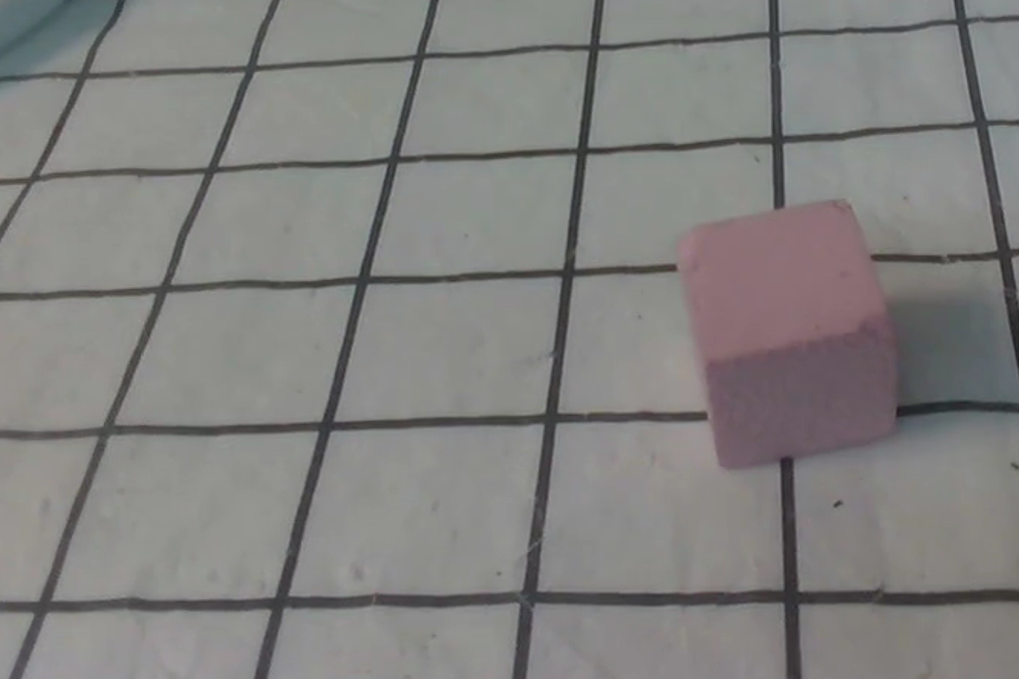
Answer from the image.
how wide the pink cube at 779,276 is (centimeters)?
Somewhere near 3.4 centimeters.

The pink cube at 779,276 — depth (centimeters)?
I'd say 25.8 centimeters.

